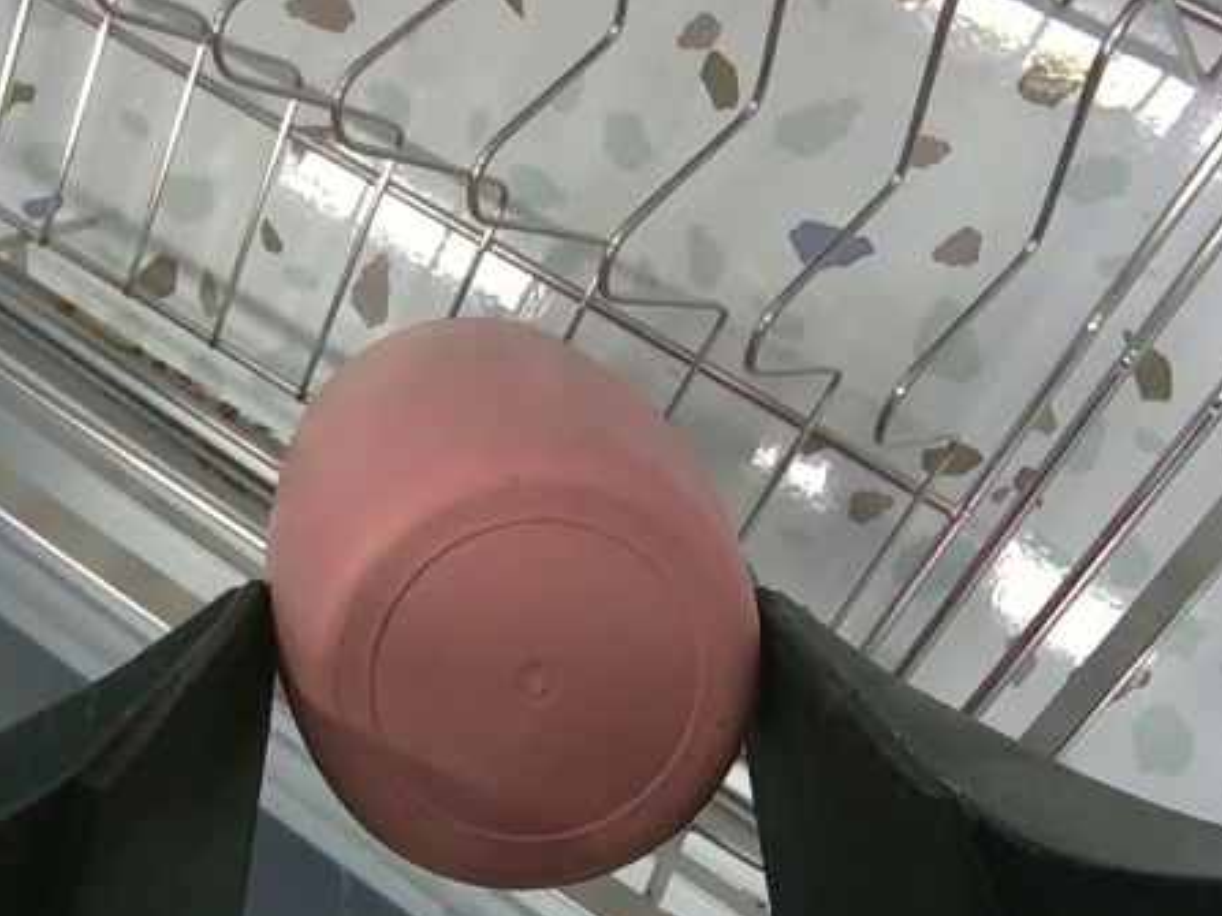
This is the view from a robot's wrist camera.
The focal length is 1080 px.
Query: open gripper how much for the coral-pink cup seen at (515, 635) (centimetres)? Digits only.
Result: 5.5
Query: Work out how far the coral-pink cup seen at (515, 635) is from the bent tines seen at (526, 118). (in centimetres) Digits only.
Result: 19.7
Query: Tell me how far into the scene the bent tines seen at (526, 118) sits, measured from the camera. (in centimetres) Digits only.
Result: 27.9
